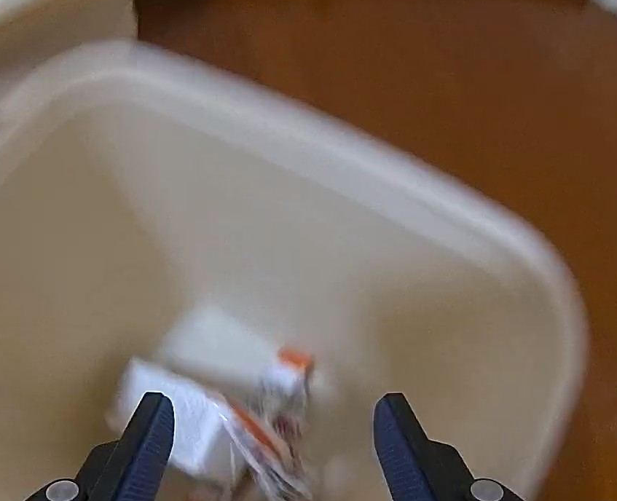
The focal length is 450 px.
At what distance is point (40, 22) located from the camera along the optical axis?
1.388 ft

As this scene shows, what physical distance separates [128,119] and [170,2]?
0.609 m

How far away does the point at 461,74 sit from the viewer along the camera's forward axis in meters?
0.608

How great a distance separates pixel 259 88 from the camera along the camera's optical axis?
566 millimetres

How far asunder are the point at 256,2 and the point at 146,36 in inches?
7.54

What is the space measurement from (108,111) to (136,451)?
18.1cm

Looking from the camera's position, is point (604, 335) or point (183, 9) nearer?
point (604, 335)

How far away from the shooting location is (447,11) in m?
0.699

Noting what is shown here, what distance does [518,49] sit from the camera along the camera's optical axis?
2.172 feet

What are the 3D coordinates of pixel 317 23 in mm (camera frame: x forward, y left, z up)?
(649, -19, 357)

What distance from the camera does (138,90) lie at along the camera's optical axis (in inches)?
8.13

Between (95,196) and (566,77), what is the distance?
0.743 meters

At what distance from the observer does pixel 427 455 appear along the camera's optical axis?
8.6 cm

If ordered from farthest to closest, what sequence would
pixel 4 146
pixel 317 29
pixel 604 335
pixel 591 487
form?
pixel 317 29 → pixel 604 335 → pixel 591 487 → pixel 4 146

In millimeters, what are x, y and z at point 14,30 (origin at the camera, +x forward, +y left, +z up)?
(411, 341, 274)

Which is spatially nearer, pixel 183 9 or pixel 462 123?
pixel 462 123

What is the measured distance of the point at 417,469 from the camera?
0.273 ft
